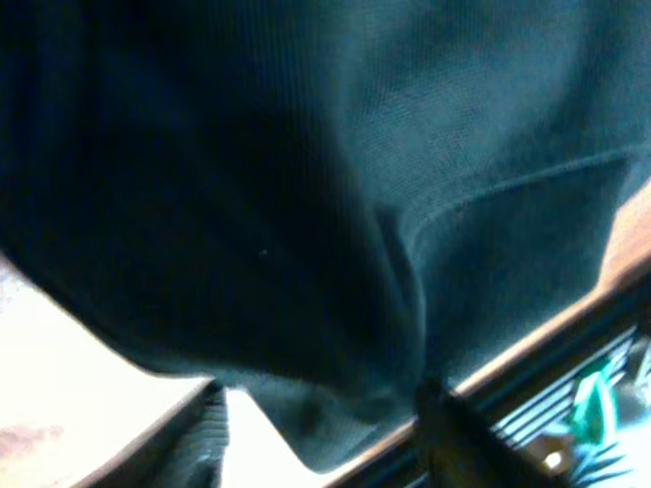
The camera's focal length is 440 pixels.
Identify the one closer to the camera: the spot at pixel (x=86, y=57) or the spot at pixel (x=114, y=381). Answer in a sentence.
The nearer one is the spot at pixel (x=86, y=57).
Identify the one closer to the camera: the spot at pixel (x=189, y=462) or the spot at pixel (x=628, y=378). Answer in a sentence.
The nearer one is the spot at pixel (x=189, y=462).
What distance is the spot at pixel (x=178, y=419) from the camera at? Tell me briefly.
7.2 cm from the camera.
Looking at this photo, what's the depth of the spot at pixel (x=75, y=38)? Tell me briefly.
6.5 cm from the camera.
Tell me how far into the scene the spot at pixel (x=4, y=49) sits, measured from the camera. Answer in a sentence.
That's 6.3 cm.
